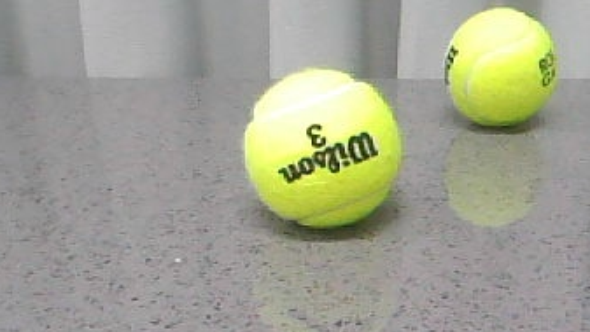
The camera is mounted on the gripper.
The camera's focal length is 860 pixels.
Jaw opening for the Wilson tennis ball at pixel (x=323, y=149)?
[A] 3.7 centimetres
[B] 6.9 centimetres
B
